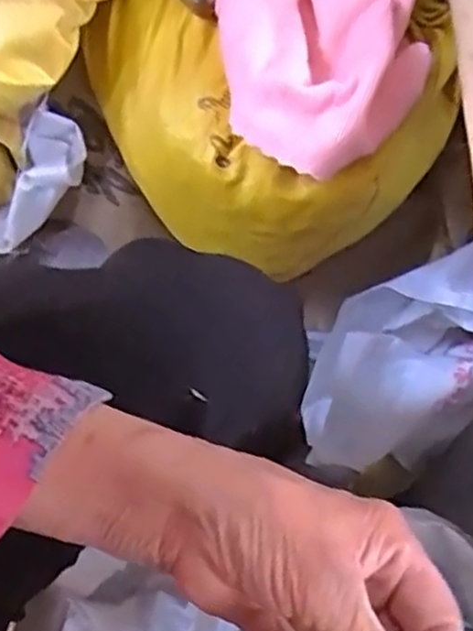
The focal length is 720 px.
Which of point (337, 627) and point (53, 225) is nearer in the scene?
point (337, 627)

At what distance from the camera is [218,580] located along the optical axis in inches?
10.54

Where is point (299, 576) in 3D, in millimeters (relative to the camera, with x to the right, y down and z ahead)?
(22, 91, 245)

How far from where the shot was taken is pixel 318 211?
1.696ft

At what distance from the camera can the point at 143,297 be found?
14.65 inches

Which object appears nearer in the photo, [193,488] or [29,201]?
[193,488]

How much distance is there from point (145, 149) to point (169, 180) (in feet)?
0.100

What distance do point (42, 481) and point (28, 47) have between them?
33.2 cm

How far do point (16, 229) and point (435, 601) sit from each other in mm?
464

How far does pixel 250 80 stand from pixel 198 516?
324 millimetres

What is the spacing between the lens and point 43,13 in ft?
1.620

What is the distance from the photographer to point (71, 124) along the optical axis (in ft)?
1.902

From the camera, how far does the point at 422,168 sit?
52.2 cm

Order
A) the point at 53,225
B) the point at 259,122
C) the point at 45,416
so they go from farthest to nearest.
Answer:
1. the point at 53,225
2. the point at 259,122
3. the point at 45,416

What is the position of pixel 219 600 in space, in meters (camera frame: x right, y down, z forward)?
(-0.007, 0.111, 0.275)

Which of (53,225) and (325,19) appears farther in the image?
(53,225)

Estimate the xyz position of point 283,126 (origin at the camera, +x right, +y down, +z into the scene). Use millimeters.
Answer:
(31, -122, 475)

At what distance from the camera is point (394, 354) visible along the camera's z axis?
2.079 feet

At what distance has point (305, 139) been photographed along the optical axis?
18.42 inches

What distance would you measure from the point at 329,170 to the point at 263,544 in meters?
0.289

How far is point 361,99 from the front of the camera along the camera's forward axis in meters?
0.463

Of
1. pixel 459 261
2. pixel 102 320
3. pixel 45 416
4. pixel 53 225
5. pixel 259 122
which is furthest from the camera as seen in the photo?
pixel 53 225
